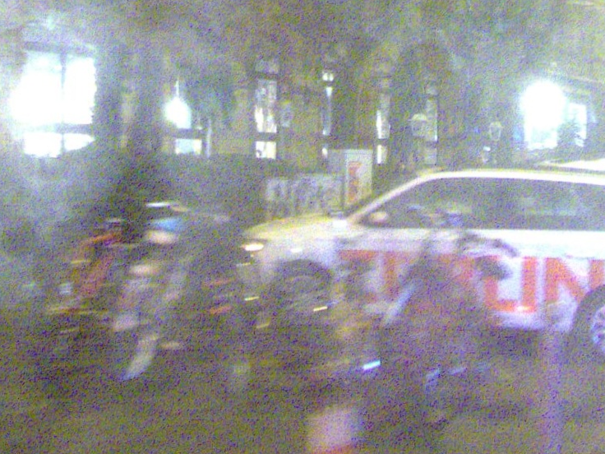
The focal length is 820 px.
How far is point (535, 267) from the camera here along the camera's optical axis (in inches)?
267

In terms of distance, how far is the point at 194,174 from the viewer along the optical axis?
10289 millimetres

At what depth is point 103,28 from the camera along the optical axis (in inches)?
311

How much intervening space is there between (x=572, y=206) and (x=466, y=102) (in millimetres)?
18130

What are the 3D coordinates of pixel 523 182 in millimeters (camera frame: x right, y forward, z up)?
(1753, 6895, 355)

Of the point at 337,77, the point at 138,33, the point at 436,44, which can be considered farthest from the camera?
the point at 436,44

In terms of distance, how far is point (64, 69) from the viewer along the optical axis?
13.4 m

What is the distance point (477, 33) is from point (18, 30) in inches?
621

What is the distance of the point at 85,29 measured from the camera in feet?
28.1

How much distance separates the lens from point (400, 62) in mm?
18106

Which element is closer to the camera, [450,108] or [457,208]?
[457,208]

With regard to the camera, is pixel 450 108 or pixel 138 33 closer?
pixel 138 33

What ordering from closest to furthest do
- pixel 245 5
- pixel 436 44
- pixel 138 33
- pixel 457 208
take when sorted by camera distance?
pixel 457 208
pixel 138 33
pixel 245 5
pixel 436 44

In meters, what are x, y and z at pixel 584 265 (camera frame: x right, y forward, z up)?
(2.14, 6.72, -0.27)

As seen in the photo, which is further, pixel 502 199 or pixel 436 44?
pixel 436 44

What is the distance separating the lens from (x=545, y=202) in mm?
6827

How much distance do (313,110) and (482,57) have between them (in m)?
7.84

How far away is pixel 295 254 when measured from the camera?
7088mm

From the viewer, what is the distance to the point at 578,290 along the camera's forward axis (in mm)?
6738

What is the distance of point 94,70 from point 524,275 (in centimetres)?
575

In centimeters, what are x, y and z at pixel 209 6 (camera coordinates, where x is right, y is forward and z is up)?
(-114, 973, 258)

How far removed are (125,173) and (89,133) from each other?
753mm

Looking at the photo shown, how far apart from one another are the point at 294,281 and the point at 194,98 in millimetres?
6989
